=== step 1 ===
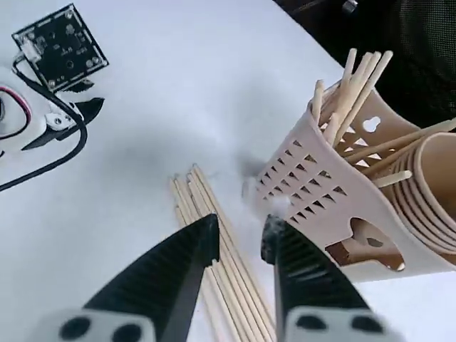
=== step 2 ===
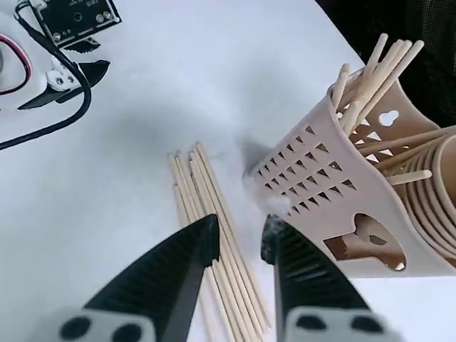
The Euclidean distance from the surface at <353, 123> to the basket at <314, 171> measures 4.8cm.
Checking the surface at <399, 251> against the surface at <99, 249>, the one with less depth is the surface at <399, 251>.
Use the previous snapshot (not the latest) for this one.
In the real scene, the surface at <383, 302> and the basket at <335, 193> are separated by 19.3cm, point to point.
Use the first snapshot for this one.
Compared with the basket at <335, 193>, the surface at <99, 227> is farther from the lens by 6.6cm.
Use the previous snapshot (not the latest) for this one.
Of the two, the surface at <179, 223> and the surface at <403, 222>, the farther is the surface at <179, 223>.
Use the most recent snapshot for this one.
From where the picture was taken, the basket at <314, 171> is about 24.2cm away.
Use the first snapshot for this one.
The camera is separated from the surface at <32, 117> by 21.7cm.
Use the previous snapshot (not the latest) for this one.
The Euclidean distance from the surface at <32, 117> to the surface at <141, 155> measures 13.3cm.
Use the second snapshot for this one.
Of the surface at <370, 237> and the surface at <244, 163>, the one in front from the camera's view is the surface at <370, 237>.
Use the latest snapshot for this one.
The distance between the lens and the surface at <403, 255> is 22.1cm.
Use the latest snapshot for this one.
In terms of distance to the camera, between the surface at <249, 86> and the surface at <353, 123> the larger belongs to the surface at <249, 86>.
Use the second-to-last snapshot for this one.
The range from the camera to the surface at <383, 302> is 34.9cm.
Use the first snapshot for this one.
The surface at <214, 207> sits 34.0cm from the camera.
